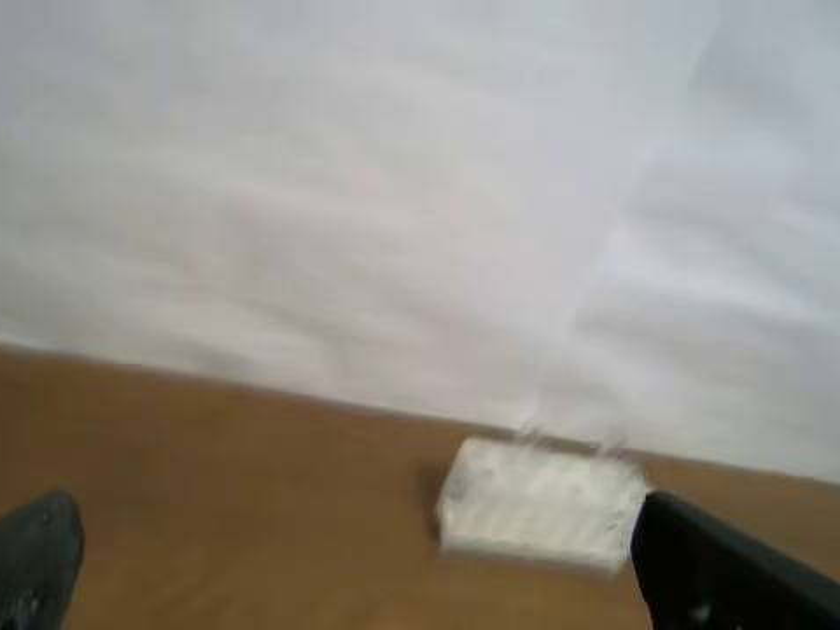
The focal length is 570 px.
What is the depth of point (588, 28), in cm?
46.4
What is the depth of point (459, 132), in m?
0.51
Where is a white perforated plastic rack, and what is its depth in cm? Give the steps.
Position in the image: (538, 504)
Edge pixels: (534, 558), (550, 449)
Apparent span = √((550 - 534)² + (558 - 449)²) = 110 px
Real span ≈ 10.2 cm
Depth = focal length × real span / apparent span = 570 × 10.2 / 110 = 52.9 cm
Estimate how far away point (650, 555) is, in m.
0.09
